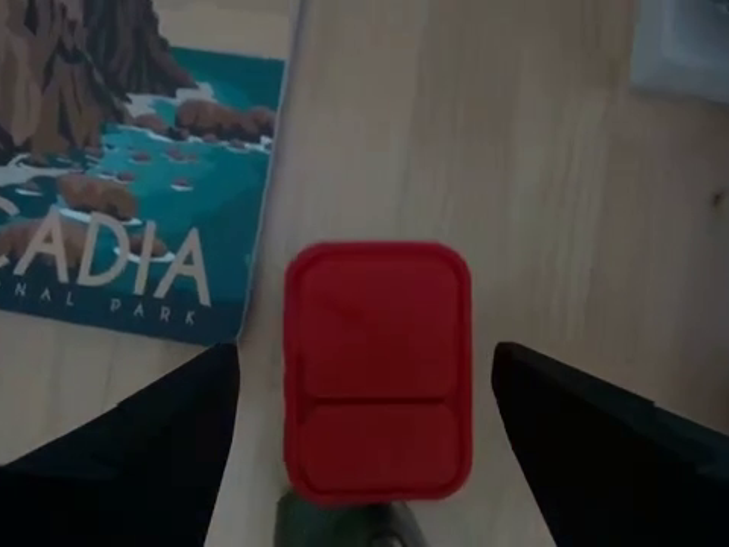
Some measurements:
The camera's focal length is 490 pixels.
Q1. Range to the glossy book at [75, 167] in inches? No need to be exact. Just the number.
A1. 7

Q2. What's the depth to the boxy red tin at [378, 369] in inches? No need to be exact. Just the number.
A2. 5

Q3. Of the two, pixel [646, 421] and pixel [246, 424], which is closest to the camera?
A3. pixel [646, 421]

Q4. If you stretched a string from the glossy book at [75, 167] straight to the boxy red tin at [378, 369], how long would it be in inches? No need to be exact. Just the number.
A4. 6

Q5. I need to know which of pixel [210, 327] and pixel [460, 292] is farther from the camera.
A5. pixel [210, 327]

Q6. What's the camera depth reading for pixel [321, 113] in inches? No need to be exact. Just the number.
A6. 8

